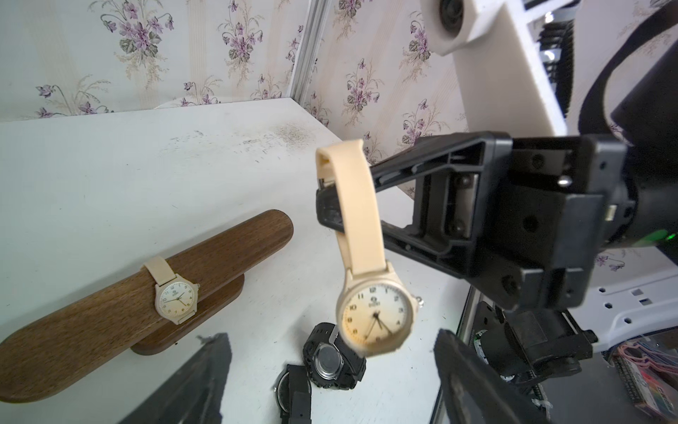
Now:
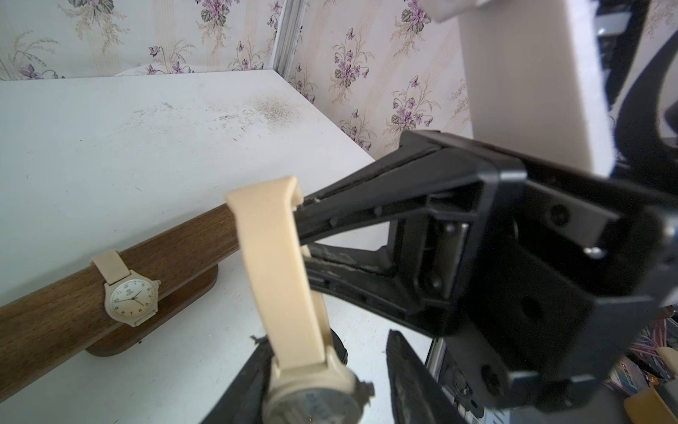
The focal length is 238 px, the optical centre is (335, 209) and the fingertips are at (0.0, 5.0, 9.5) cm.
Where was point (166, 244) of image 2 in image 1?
[204, 252]
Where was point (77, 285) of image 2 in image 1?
[132, 286]
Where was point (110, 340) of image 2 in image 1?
[153, 339]
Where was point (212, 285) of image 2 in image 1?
[238, 294]
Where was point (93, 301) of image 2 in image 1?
[145, 300]
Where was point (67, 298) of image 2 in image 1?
[125, 296]
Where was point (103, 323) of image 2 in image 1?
[153, 320]
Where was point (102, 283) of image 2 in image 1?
[153, 285]
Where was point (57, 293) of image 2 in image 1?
[117, 291]
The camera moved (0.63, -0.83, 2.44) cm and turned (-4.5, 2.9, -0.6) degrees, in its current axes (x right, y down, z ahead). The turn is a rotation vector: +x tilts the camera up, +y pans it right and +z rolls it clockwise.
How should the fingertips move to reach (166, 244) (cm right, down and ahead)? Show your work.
Match in image 1: (204, 252)
Lens distortion: small
With the camera's turn undone = (204, 252) rotated by (4.5, -2.9, 0.6) degrees = (189, 232)
Parallax in x = 189 - 166 = 23 px
Pixels from centre = 189 - 335 = -146 px
Depth = (focal length · move right - pixels from centre · move ahead) / parallax = (238 · 0.63 - (-146) · 2.44) / 23 = (149.94 - (-356.24)) / 23 = 506.18 / 23 = 22.0 cm
Right of the camera = (x - centre x) · depth / focal length = (166 - 335) · 22.0 / 238 = -15.6 cm
Down from the camera = (y - centre y) · depth / focal length = (244 - 209) · 22.0 / 238 = 3.2 cm
Offset = (right, down, depth) - fingertips = (-15.6, 3.2, 22.0) - (0.0, 5.0, 9.5) = (-15.6, -1.8, 12.5) cm
Would the fingertips close on that exact spot? no
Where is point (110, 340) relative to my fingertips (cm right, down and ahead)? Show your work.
Match in image 1: (153, 339)
Lens distortion: small
With the camera's turn undone = (153, 339) rotated by (4.5, -2.9, 0.6) degrees = (140, 318)
Parallax in x = 140 - 110 = 30 px
Pixels from centre = 140 - 335 = -195 px
Depth = (focal length · move right - pixels from centre · move ahead) / parallax = (238 · 0.63 - (-195) · 2.44) / 30 = (149.94 - (-475.8)) / 30 = 625.74 / 30 = 20.9 cm
Right of the camera ≈ -19.8 cm
Down from the camera ≈ 10.9 cm
Offset = (right, down, depth) - fingertips = (-19.8, 10.9, 20.9) - (0.0, 5.0, 9.5) = (-19.8, 5.9, 11.4) cm
Would the fingertips close on that exact spot? no
